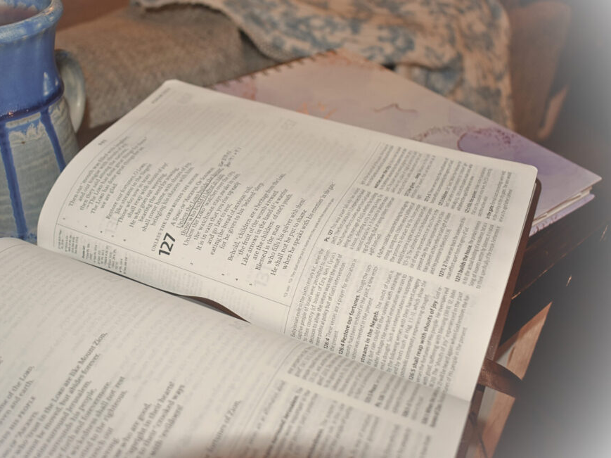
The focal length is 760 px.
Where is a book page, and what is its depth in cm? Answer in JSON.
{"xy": [301, 226], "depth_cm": 34.7}
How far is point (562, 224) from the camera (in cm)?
39.1
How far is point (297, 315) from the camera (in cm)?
32.8
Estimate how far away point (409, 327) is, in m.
0.31
